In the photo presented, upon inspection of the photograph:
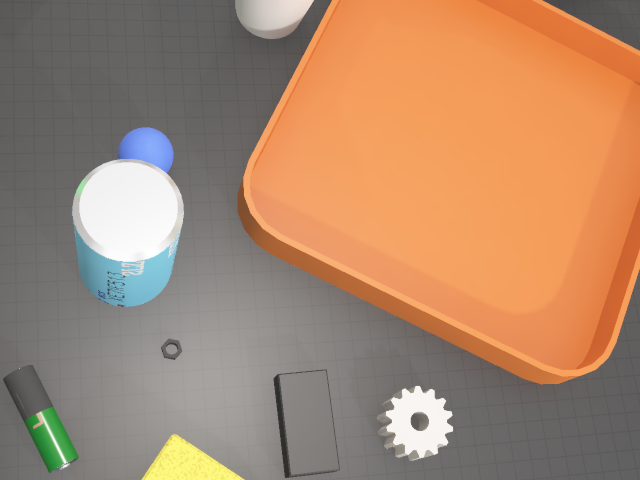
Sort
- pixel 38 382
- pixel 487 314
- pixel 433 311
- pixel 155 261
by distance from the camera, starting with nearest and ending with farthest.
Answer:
pixel 155 261 < pixel 38 382 < pixel 433 311 < pixel 487 314

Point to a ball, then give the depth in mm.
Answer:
(147, 147), 666 mm

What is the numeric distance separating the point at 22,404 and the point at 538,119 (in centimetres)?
46.4

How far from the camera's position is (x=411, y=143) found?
0.753 m

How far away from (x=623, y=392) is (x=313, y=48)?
0.358 metres

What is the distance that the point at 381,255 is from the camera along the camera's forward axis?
2.355 feet

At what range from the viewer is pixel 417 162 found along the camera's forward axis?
0.749m

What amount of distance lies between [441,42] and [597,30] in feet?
0.428

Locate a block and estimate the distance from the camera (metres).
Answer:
(306, 423), 0.649 metres

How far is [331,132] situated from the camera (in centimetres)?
74.1

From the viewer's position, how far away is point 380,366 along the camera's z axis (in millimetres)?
694

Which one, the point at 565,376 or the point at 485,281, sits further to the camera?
the point at 485,281

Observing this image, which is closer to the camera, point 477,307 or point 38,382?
point 38,382

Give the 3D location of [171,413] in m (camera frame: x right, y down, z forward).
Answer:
(-0.103, 0.121, 0.652)

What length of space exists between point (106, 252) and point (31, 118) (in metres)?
0.193

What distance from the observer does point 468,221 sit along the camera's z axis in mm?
742

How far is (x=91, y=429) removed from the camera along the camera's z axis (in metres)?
0.638

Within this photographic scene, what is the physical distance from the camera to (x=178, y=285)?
2.233ft

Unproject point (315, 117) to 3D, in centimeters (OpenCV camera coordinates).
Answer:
(-0.4, -9.7, 74.2)
